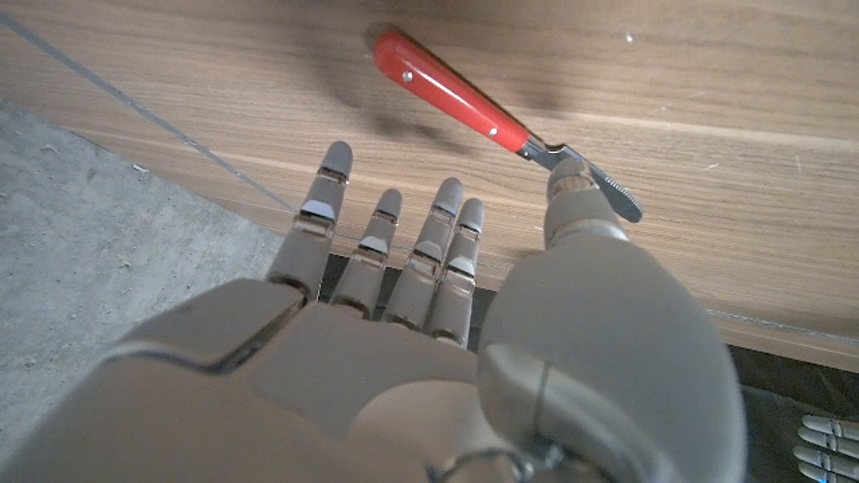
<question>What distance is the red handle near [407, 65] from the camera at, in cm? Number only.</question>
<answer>13</answer>
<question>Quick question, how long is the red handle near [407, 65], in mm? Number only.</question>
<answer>86</answer>
